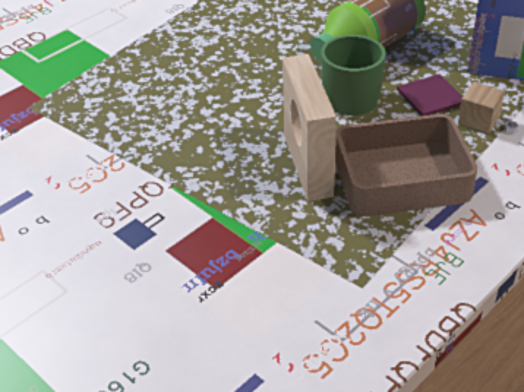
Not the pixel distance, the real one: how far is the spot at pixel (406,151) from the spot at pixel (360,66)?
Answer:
124 mm.
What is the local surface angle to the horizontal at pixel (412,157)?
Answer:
0°.
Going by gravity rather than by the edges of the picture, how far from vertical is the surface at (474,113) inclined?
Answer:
0°.
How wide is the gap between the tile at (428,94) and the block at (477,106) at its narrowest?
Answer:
5 mm.
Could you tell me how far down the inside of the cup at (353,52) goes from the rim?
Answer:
56 mm.
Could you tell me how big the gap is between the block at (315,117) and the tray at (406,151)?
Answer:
11 mm.
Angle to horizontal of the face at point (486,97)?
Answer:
1°.
